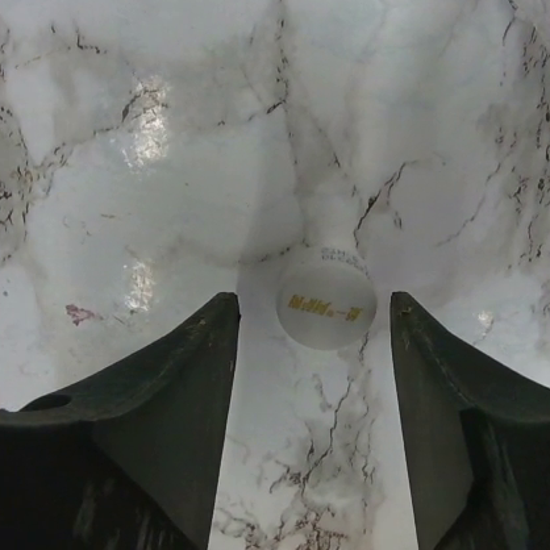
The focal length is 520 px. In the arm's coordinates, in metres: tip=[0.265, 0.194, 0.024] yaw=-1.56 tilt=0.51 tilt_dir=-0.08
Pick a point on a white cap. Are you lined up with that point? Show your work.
White cap: at (325, 294)
Spot straight below the gripper: (312, 304)
Gap right in the picture ≈ 0.004 m
Gap up in the picture ≈ 0.003 m
Picture right, in the arm's axes = (cos(yaw), sin(yaw)) = (cos(-1.56), sin(-1.56)) = (0.011, -1.000)
Picture up, in the arm's axes = (-sin(yaw), cos(yaw)) = (1.000, 0.011)
Move = gap right * picture right + gap up * picture up = 0.004 * (0.011, -1.000) + 0.003 * (1.000, 0.011) = (0.003, -0.004) m
Goal = tip + move = (0.265, 0.194) + (0.003, -0.004) = (0.268, 0.190) m
Length of the move = sqrt(0.003^2 + (-0.004)^2) = 0.005 m
Lined up (within 0.02 m)? 0.005 < 0.02, so yes
